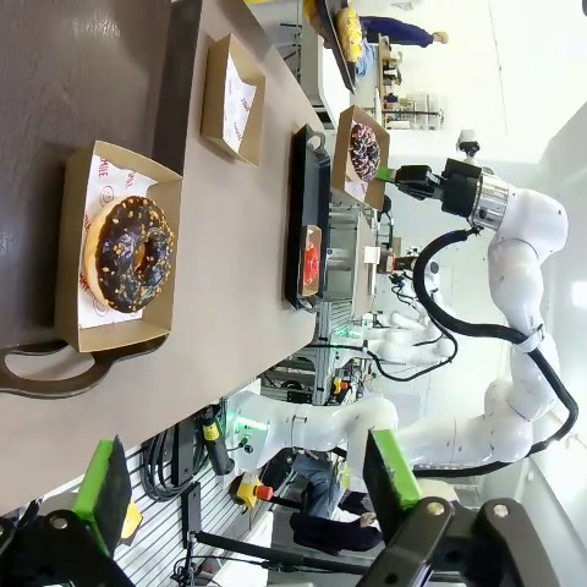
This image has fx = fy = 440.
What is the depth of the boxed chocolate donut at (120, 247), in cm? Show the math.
Physical span ~ 15.0 cm
Edge pixels: (110, 347), (125, 150)
Apparent span = sqrt((125 - 110)**2 + (347 - 150)**2) = 198 px
Depth = focal length * physical span / apparent span = 440 * 15.0 / 198 = 33.3 cm
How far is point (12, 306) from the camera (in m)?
0.26
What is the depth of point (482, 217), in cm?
61.7
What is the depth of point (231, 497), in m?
1.09
